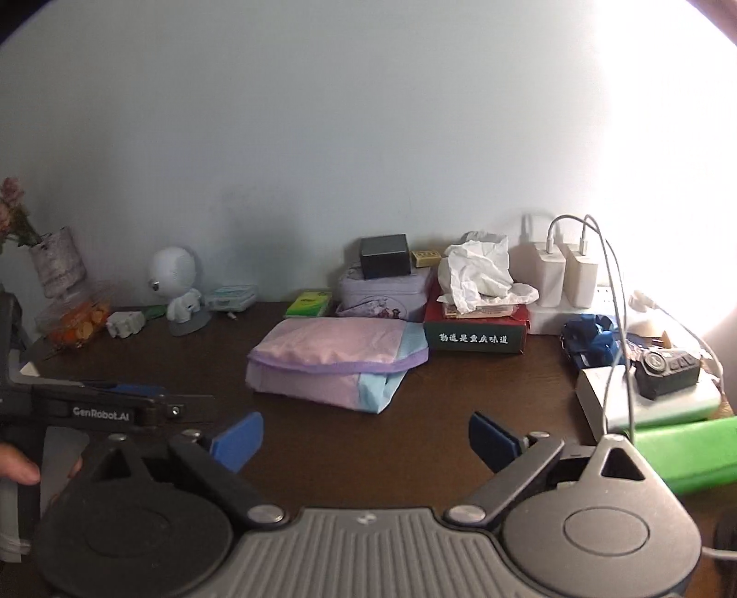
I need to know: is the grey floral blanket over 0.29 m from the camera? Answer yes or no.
not in frame

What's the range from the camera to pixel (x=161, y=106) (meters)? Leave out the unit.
0.383

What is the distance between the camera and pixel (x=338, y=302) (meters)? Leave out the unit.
0.486

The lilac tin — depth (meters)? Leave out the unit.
0.381

